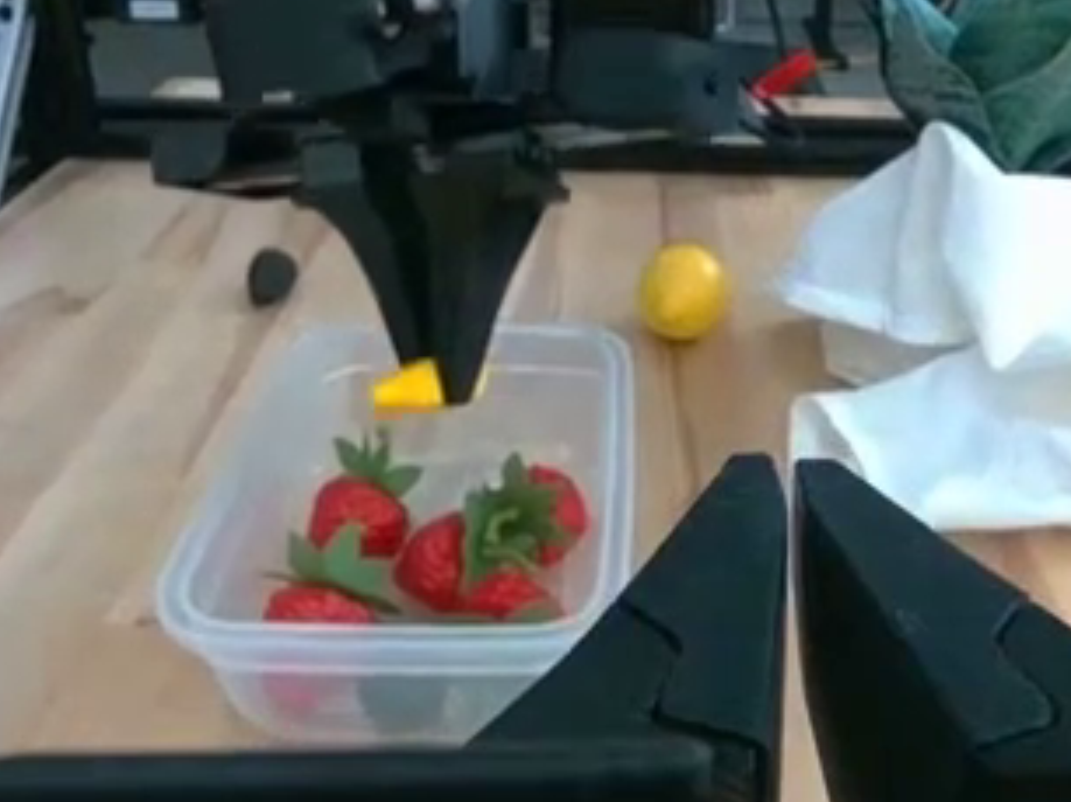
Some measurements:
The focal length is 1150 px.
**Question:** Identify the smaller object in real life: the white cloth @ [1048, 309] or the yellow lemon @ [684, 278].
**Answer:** The yellow lemon.

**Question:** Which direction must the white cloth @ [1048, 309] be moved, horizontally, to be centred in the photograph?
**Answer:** Left.

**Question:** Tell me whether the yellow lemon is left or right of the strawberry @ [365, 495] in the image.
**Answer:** Right.

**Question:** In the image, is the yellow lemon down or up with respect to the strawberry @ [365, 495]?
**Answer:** Up.

